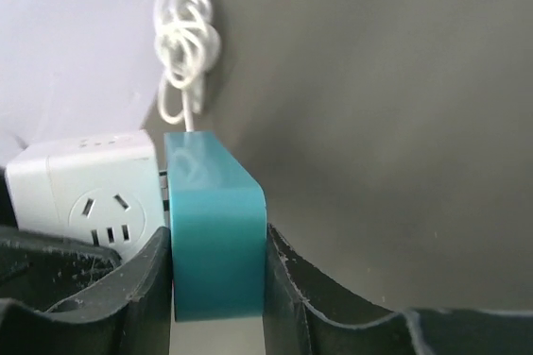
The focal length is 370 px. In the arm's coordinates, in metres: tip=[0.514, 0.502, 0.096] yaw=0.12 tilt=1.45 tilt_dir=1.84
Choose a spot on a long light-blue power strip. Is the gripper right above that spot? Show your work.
Long light-blue power strip: at (216, 201)
Where the gripper would land: (327, 261)
Gap right in the image ≈ 0.023 m, ignoring height (the point only appears left of the landing spot because of the viewpoint)
Gap up in the image ≈ -0.001 m
Image right, in the arm's axes = (cos(yaw), sin(yaw)) = (cos(0.12), sin(0.12)) = (0.993, 0.120)
Image up, in the arm's axes = (-sin(yaw), cos(yaw)) = (-0.120, 0.993)
Move = gap right × image right + gap up × image up = 0.023 × (0.993, 0.120) + (-0.001) × (-0.120, 0.993) = (0.023, 0.002) m
Goal = tip + move = (0.514, 0.502) + (0.023, 0.002) = (0.537, 0.504) m
Distance to move = √(0.023² + 0.002²) = 0.023 m
Lined up (within 0.02 m)? 0.023 ≥ 0.02, so no
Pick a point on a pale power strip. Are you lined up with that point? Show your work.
Pale power strip: at (89, 189)
Where the gripper would land: (327, 261)
Gap right in the image ≈ -0.028 m
Gap up in the image ≈ 0.016 m
Image right, in the arm's axes = (cos(yaw), sin(yaw)) = (cos(0.12), sin(0.12)) = (0.993, 0.120)
Image up, in the arm's axes = (-sin(yaw), cos(yaw)) = (-0.120, 0.993)
Move = gap right × image right + gap up × image up = -0.028 × (0.993, 0.120) + 0.016 × (-0.120, 0.993) = (-0.030, 0.013) m
Goal = tip + move = (0.514, 0.502) + (-0.030, 0.013) = (0.484, 0.515) m
Distance to move = √((-0.030)² + 0.013²) = 0.033 m
Lined up (within 0.02 m)? 0.033 ≥ 0.02, so no
